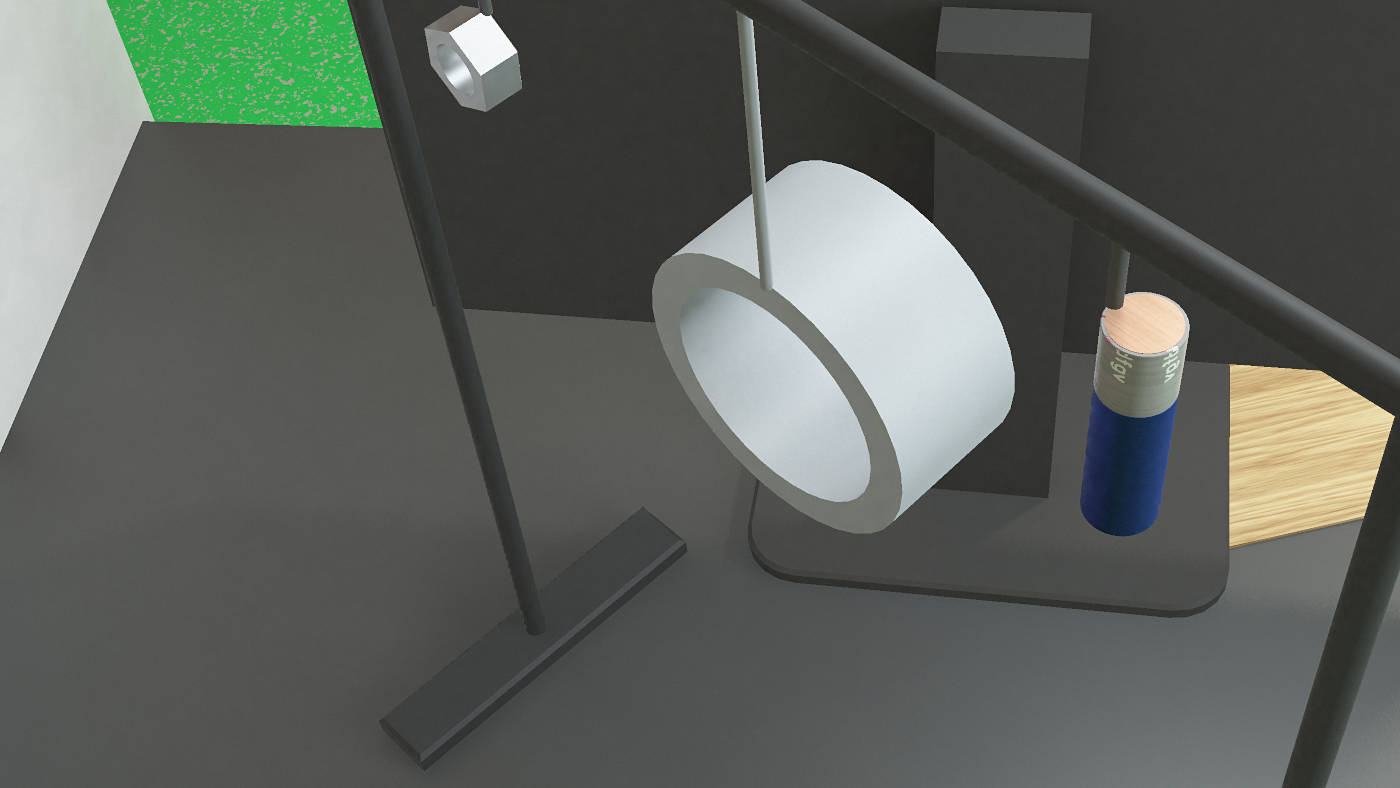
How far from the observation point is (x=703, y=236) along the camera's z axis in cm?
56.3

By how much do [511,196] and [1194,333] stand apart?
30.2 cm

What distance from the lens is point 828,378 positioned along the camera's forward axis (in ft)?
2.036

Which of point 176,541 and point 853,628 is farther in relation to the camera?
point 176,541

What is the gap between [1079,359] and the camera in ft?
3.204

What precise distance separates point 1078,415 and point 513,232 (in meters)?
0.286

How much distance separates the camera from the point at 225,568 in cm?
95.4

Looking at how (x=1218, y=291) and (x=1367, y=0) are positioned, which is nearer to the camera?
(x=1218, y=291)

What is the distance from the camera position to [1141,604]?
88.7 centimetres

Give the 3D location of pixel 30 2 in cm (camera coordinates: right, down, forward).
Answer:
(-34.4, -20.1, 102.1)

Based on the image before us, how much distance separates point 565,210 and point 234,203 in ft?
1.048

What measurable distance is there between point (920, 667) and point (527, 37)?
328 mm

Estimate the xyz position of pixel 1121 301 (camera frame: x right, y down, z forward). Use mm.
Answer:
(88, -19, 416)

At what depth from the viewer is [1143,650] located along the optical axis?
2.902 feet

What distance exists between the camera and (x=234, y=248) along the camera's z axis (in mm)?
1090

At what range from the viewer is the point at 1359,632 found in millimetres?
417

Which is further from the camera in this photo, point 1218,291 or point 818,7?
point 818,7
